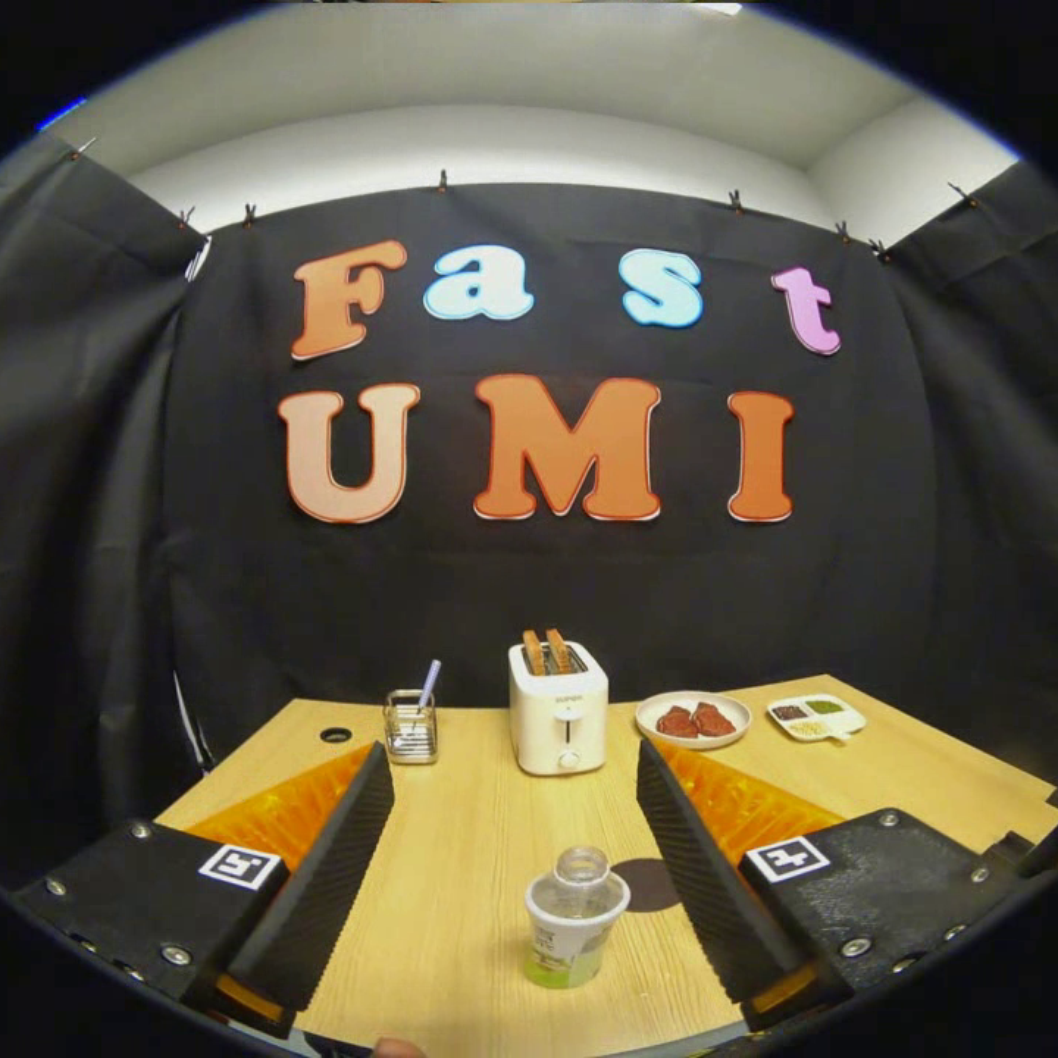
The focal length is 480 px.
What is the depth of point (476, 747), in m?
0.646
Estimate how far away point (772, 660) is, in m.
0.887
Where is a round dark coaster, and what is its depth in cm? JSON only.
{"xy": [641, 872], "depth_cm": 36.7}
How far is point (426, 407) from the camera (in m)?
0.828
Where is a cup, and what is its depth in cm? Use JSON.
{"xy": [406, 707], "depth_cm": 62.5}
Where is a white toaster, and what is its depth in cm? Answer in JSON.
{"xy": [556, 703], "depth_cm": 56.0}
